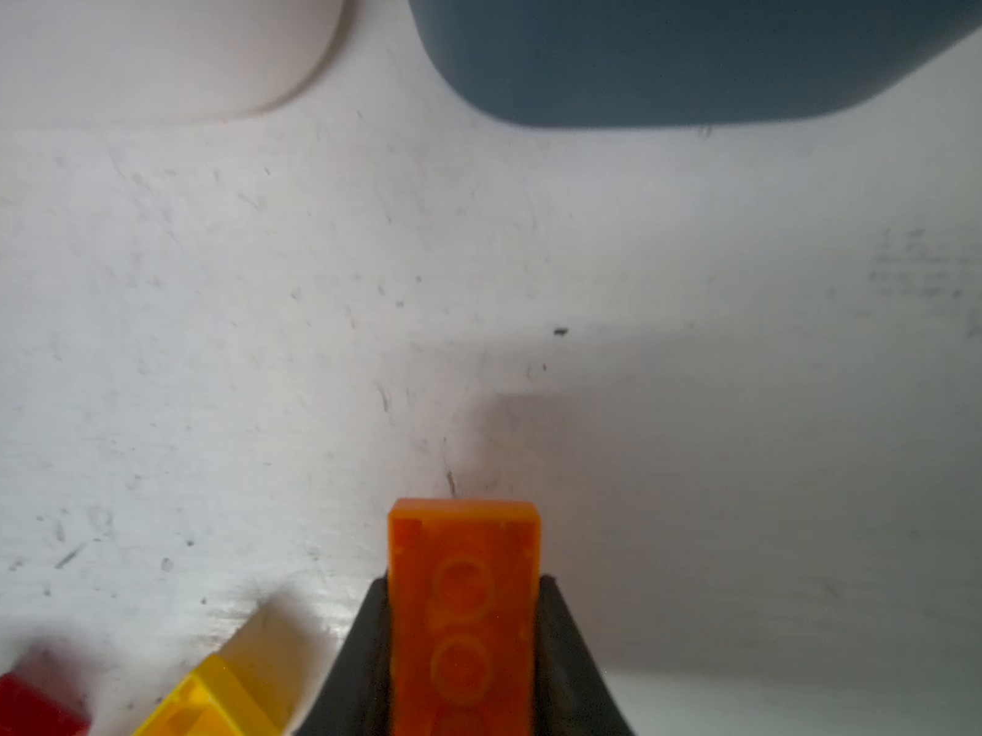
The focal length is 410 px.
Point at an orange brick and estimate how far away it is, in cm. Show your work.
Pixel: (445, 604)
Edge pixels: (392, 617), (534, 620)
Span in pixels = √((534 - 392)² + (620 - 617)²) = 142 px
Actual span ≈ 2.7 cm
Distance = focal length · actual span / span in pixels = 410 · 2.7 / 142 = 7.8 cm
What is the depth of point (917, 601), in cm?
11.0
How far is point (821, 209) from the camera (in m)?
0.119
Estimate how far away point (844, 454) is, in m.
0.114
